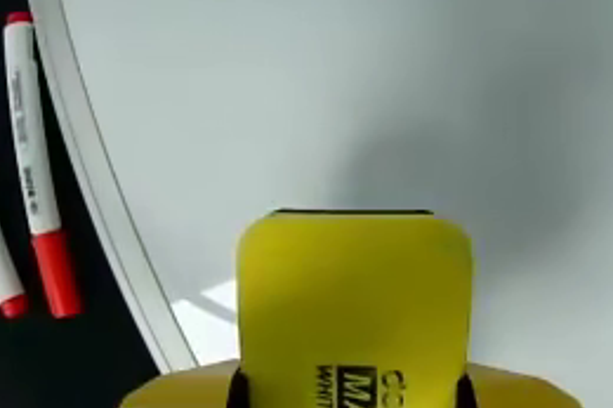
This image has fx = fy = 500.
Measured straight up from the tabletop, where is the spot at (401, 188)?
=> 0 millimetres
